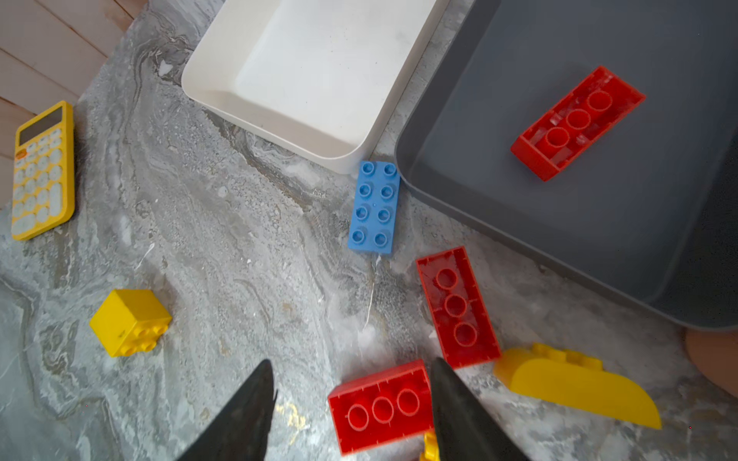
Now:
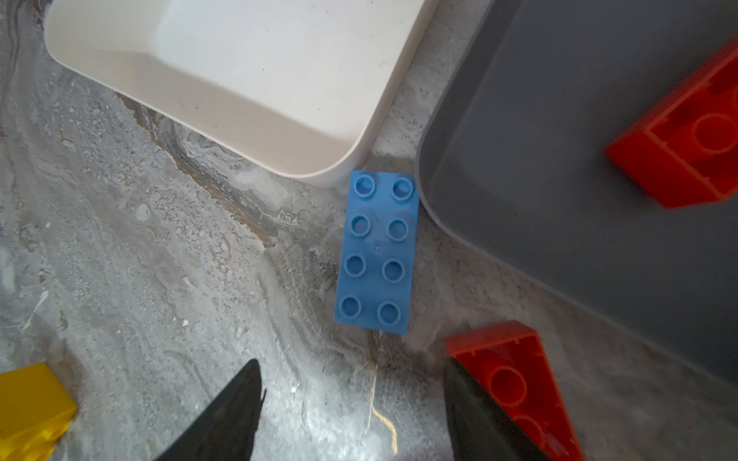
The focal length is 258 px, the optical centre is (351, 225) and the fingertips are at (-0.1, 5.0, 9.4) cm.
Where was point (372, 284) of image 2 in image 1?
[371, 223]
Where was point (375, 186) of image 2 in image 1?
[374, 168]
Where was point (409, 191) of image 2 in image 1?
[393, 171]
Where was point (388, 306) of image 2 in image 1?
[380, 235]
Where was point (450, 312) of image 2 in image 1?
[420, 249]
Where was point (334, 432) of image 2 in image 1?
[345, 326]
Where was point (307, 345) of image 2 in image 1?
[329, 272]
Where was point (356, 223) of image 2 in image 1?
[362, 189]
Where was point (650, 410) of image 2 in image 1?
[540, 304]
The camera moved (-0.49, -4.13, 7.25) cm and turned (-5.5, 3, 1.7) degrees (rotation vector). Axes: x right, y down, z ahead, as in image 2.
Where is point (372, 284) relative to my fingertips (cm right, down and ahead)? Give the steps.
Same point in image 1: (371, 223)
Lens distortion: small
Corrected for the turn = (371, 223) rotated by (5.5, -3, -1.7) degrees = (357, 198)
Parallax in y = 198 − 284 = -86 px
Pixels from centre = 198 − 225 = -27 px
Depth = (focal length × move down − pixels from centre × move ahead) ÷ parallax = (258 × (-4.13) − (-27) × 7.25) ÷ (-86) = (-1065.54 − (-195.75)) ÷ (-86) = -869.79 ÷ (-86) = 10.1 cm
Right of the camera = (x − centre x) × depth ÷ focal length = (372 − 351) × 10.1 ÷ 258 = 0.8 cm
Down from the camera = (y − centre y) × depth ÷ focal length = (284 − 225) × 10.1 ÷ 258 = 2.3 cm
Offset = (right, down, depth) − fingertips = (0.8, 2.3, 10.1) − (-0.1, 5.0, 9.4) = (0.9, -2.7, 0.7) cm
Is that point where the fingertips would close? no
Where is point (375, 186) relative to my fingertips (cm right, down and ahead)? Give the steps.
Same point in image 1: (374, 168)
Lens distortion: small
Corrected for the turn = (374, 168) rotated by (5.5, -3, -1.7) degrees = (359, 141)
Parallax in y = 141 − 186 = -45 px
Pixels from centre = 141 − 225 = -84 px
Depth = (focal length × move down − pixels from centre × move ahead) ÷ parallax = (258 × (-4.13) − (-84) × 7.25) ÷ (-45) = (-1065.54 − (-609)) ÷ (-45) = -456.54 ÷ (-45) = 10.1 cm
Right of the camera = (x − centre x) × depth ÷ focal length = (375 − 351) × 10.1 ÷ 258 = 0.9 cm
Down from the camera = (y − centre y) × depth ÷ focal length = (186 − 225) × 10.1 ÷ 258 = -1.5 cm
Offset = (right, down, depth) − fingertips = (0.9, -1.5, 10.1) − (-0.1, 5.0, 9.4) = (1.0, -6.5, 0.7) cm
Is that point where the fingertips would close? no
